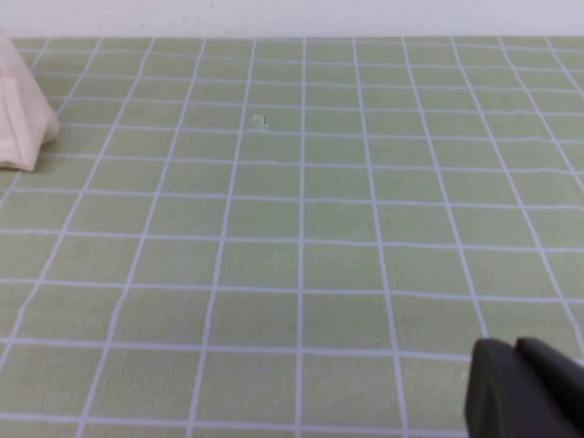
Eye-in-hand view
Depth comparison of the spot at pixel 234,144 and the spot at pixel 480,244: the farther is the spot at pixel 234,144.
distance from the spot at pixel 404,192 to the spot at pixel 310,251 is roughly 8.9 centimeters
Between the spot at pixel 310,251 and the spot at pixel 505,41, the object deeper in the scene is the spot at pixel 505,41.
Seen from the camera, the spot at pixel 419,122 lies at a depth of 45.2 centimeters.
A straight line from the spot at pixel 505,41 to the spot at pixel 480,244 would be 31.9 centimeters long.
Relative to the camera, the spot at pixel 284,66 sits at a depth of 52.1 centimeters.
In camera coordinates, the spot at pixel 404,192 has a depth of 38.3 centimeters.
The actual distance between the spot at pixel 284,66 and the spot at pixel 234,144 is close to 13.8 centimeters.
